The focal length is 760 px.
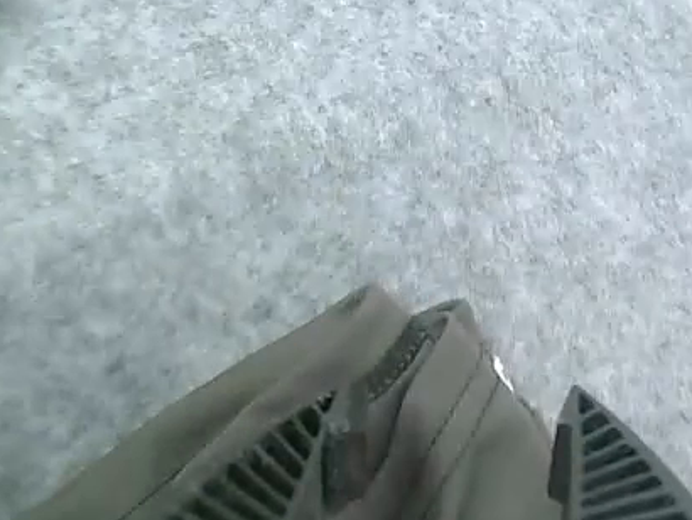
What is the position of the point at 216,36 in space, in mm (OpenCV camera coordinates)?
(-38, -66, 229)

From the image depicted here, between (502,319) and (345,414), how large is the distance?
0.352 ft

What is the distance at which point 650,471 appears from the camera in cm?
10.3

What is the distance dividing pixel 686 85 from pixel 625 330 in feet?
0.331

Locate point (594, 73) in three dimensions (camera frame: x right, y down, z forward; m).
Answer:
(0.086, -0.065, 0.259)

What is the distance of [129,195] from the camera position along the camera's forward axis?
0.206 meters

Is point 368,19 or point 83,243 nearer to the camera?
point 83,243

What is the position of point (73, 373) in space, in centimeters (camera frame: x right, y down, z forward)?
(-6.5, 2.7, 18.9)

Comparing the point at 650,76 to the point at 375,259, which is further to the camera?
the point at 650,76

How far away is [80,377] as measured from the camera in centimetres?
18.9

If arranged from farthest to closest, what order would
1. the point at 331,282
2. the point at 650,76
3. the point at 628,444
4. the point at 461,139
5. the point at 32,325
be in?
1. the point at 650,76
2. the point at 461,139
3. the point at 331,282
4. the point at 32,325
5. the point at 628,444

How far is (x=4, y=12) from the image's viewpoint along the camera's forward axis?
0.217 meters

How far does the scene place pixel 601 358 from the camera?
0.729 ft

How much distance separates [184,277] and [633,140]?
15.5 cm

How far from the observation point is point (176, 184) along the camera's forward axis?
21.0 cm

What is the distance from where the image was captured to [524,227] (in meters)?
0.231

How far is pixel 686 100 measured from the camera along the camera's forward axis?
26.4 cm

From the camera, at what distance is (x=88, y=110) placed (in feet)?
0.697

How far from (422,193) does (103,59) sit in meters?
0.096

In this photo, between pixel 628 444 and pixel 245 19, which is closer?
pixel 628 444

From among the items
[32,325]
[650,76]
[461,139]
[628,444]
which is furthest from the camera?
[650,76]

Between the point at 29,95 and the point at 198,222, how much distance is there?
0.179 feet

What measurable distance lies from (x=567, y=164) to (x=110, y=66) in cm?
14.1
